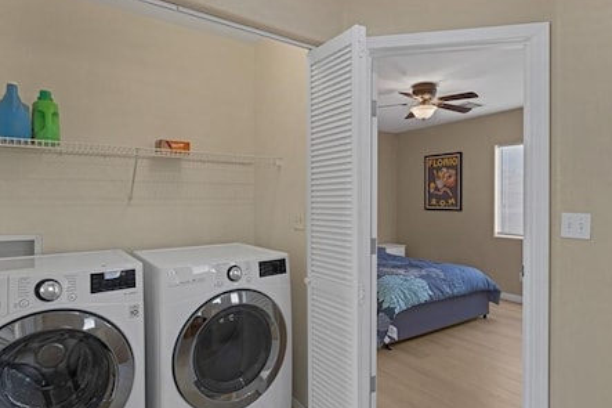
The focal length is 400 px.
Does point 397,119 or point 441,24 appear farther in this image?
point 397,119

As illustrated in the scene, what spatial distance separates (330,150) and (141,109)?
128cm

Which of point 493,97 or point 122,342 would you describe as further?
point 493,97

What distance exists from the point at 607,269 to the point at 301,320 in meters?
1.53

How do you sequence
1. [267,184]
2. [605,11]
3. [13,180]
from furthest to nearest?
[267,184] > [13,180] > [605,11]

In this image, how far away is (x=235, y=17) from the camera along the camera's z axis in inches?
68.4

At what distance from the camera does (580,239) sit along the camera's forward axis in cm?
177

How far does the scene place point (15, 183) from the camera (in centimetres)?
204

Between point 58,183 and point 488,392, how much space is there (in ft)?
9.78

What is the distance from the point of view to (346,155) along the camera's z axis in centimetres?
171

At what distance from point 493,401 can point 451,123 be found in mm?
4103

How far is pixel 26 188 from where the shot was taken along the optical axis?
2067 mm

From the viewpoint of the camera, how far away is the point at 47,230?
212 centimetres

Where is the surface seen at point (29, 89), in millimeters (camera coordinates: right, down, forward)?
(-1447, -602, 2075)

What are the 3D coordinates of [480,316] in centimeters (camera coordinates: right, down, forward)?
(187, 120, 424)

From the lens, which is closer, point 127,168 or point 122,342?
point 122,342

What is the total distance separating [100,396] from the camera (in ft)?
5.48

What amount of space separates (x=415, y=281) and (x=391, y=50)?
2.35 m

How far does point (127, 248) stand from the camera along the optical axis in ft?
7.72

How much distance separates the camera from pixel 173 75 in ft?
8.16

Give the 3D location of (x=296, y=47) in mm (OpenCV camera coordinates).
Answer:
(-53, -873, 2195)

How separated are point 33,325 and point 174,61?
169cm

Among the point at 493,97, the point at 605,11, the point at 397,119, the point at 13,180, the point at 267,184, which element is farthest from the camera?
the point at 397,119
